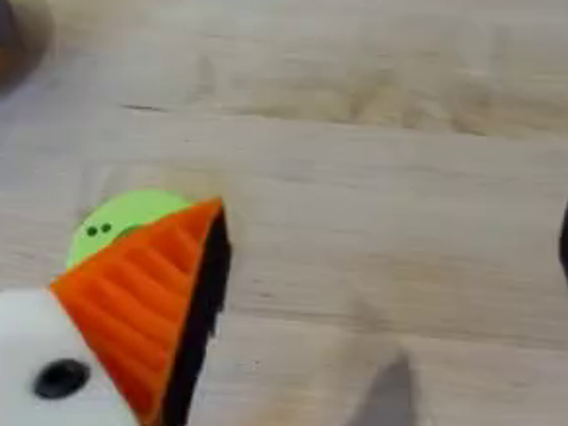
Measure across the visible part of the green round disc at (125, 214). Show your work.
Actual size ≈ 6.6 cm
Opposite edges: (72, 242), (169, 192)
Size in the image = sqrt((169 - 72)^2 + (242 - 192)^2) = 109 px
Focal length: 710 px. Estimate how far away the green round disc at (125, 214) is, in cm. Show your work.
Distance = focal length * actual size / size in the image = 710 * 6.6 / 109 = 43.0 cm
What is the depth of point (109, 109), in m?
0.496
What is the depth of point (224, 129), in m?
0.484
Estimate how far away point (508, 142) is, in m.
0.466
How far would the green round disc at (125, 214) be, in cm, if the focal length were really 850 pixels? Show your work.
Distance = focal length * actual size / size in the image = 850 * 6.6 / 109 = 51.5 cm
